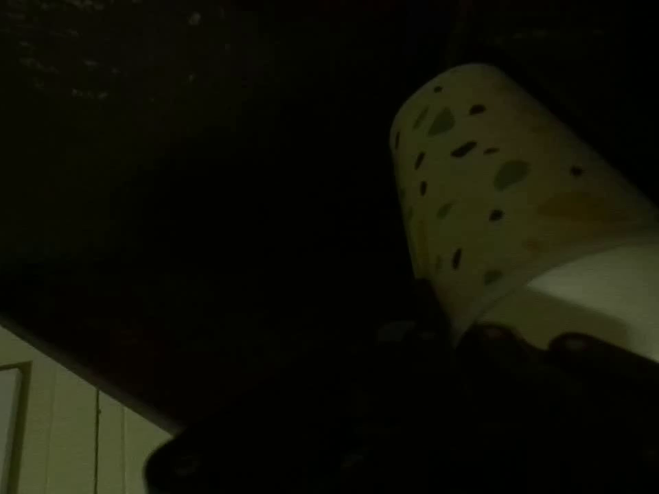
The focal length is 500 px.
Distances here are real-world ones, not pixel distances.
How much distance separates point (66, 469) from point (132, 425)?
8.4 centimetres

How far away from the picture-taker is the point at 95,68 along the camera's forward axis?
196 mm

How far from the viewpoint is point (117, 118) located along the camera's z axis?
212mm

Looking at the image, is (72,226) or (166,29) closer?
(166,29)

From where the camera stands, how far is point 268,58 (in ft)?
0.692

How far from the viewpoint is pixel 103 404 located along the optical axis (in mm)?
665

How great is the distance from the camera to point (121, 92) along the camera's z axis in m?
0.205

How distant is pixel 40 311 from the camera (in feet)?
0.807

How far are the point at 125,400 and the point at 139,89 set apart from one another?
0.436 feet

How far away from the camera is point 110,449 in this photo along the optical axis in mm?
632

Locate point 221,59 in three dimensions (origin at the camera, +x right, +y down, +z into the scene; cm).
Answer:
(-4.4, -7.6, 20.6)

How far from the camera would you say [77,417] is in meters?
0.649

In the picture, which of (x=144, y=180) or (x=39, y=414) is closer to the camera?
(x=144, y=180)

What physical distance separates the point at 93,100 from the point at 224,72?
0.173ft

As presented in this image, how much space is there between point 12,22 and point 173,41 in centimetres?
5.3

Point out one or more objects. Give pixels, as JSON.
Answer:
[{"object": "whitish cup", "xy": [491, 178]}]

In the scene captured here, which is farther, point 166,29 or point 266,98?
point 266,98

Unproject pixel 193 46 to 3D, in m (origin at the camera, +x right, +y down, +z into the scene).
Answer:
(-0.053, -0.078, 0.199)
